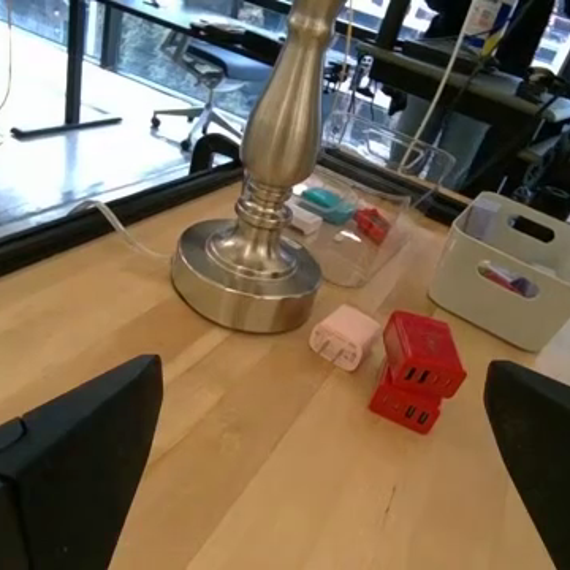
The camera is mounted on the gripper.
distance camera to the red block at <421, 353> (centimetres) = 34.6
sideways move to the red block at <421, 353> (centimetres) = right: 8.9
fingertips to the pink charger at <344, 334> (centimetres) = 28.9
